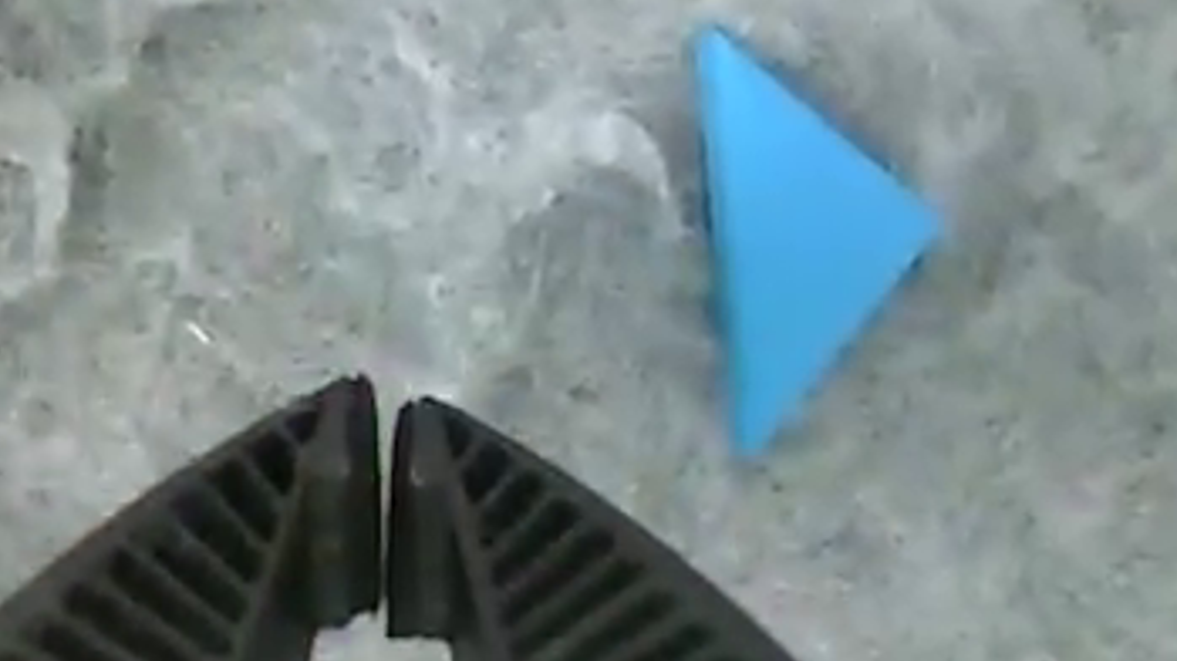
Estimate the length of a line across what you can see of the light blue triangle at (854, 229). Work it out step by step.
Actual span ≈ 2.6 cm
Edge pixels: (711, 243), (939, 222)
Apparent span = √((939 − 711)² + (243 − 222)²) = 229 px
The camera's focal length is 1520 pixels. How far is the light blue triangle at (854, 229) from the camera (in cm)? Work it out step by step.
Depth = focal length × actual span / apparent span = 1520 × 2.6 / 229 = 17.3 cm
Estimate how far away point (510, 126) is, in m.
0.176
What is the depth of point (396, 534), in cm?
12.2
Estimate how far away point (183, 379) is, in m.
0.176
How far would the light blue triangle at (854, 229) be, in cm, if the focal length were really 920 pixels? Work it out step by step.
Depth = focal length × actual span / apparent span = 920 × 2.6 / 229 = 10.4 cm
